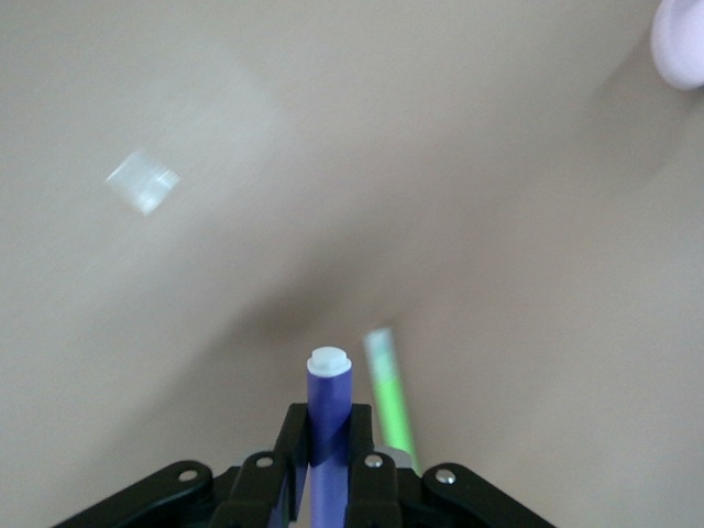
### Quick one: depth of the surface at (263,193) in centimetres? Number only.
27.5

### Quick one: depth of the dark purple-blue pen near (329,402) in centimetres? Number only.
14.4

### Quick one: depth of the surface at (33,479) in centimetres? Number only.
26.3

